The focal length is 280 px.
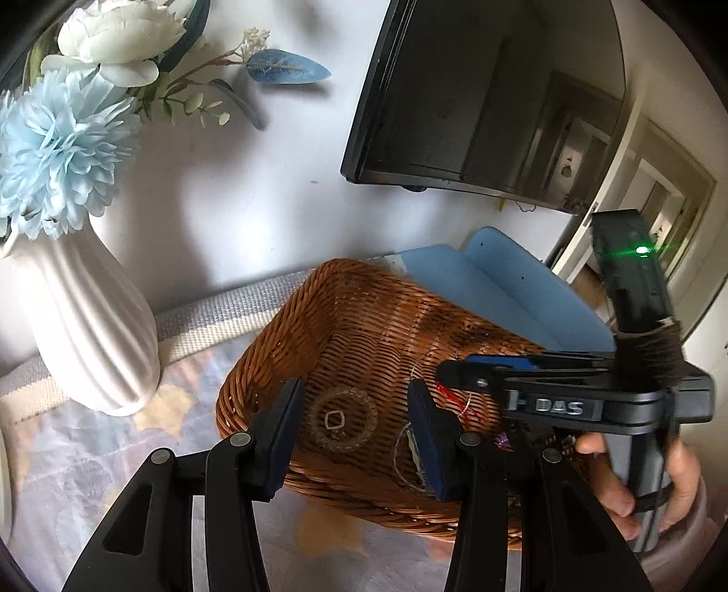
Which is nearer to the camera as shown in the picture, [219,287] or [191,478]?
[191,478]

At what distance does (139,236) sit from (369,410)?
231 mm

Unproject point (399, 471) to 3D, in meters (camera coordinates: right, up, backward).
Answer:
(0.028, -0.111, -0.170)

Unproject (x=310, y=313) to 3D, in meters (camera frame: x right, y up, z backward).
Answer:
(-0.036, -0.002, -0.209)

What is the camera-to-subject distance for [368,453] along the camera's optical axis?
17.7cm

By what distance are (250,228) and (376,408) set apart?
19.6 cm

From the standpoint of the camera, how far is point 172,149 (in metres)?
0.147

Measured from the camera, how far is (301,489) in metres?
0.113

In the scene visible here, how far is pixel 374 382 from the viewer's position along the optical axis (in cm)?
22.4

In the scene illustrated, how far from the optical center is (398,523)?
10.9cm

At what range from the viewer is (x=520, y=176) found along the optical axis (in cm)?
26.3

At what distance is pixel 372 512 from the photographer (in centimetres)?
11.1

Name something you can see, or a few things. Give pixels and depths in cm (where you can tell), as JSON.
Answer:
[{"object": "brown wicker basket", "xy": [355, 309], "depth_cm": 26.1}, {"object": "blue foam tray", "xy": [514, 282], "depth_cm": 42.7}, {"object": "patterned cloth", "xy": [91, 465]}, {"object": "dark monitor", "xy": [478, 99], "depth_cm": 15.0}, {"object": "white ribbed vase", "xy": [87, 327]}, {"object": "red cord", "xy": [451, 396]}]

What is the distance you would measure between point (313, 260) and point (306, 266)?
0.036 ft

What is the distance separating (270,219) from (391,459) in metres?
0.233

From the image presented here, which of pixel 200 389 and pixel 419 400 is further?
pixel 200 389

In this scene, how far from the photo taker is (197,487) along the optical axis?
0.200ft

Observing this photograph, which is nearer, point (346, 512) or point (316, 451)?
point (346, 512)
